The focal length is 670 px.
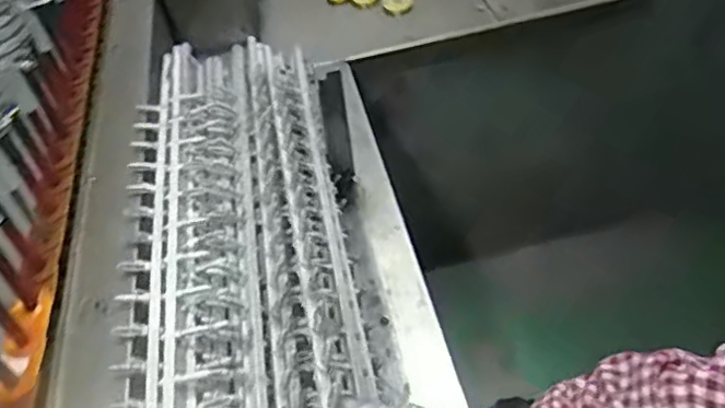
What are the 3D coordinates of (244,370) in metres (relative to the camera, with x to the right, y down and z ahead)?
(-0.127, 0.176, 0.720)

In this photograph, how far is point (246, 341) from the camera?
29.39 inches

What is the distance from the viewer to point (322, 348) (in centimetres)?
63.5

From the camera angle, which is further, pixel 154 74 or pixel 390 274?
pixel 154 74

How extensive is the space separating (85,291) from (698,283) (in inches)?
55.88

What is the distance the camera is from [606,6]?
4.540 feet

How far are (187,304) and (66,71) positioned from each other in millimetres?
474

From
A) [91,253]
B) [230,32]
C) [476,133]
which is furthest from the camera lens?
[476,133]

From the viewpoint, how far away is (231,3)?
135.8cm

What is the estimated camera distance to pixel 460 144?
1548mm

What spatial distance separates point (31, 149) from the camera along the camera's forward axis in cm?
83.3

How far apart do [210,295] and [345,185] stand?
0.346 m

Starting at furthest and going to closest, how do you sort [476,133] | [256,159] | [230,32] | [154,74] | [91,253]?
[476,133] > [230,32] > [154,74] > [256,159] > [91,253]

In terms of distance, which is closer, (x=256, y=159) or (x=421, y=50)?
(x=256, y=159)

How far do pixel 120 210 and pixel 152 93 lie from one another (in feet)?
0.825

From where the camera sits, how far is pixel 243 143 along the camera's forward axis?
0.970 m

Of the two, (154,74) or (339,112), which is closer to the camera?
(339,112)

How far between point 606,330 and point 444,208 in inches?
17.92

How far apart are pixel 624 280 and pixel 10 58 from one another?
4.245 ft

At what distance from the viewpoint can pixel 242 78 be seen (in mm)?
1082

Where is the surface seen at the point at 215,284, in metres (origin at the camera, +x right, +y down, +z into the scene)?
(-0.176, 0.096, 0.797)

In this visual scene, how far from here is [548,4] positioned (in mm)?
1441

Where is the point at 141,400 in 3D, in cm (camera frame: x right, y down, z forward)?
(-22.7, 20.0, 68.9)
